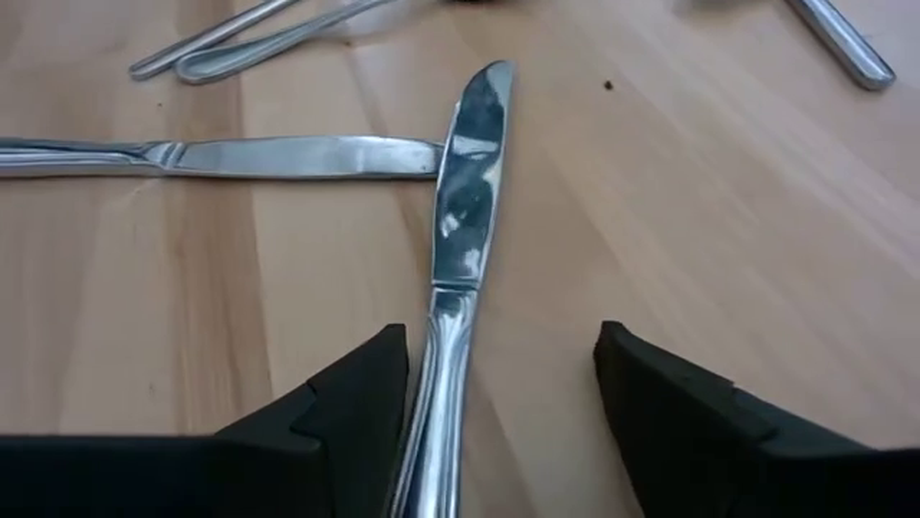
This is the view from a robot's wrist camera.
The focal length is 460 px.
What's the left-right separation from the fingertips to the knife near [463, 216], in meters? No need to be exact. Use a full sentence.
In the left-right direction, the knife near [463, 216] is displaced from the claw by 0.01 meters to the left.
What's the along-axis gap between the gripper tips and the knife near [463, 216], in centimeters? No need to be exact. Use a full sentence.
The along-axis distance from the fingertips to the knife near [463, 216] works out to 2 centimeters.
